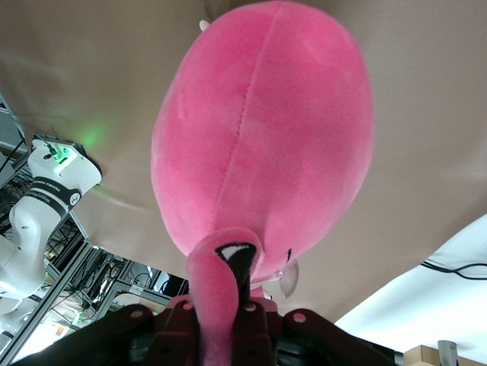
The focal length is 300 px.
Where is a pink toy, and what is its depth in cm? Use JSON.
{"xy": [262, 136], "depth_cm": 14.9}
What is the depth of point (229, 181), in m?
0.14
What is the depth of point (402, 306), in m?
0.99
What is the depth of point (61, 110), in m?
0.75
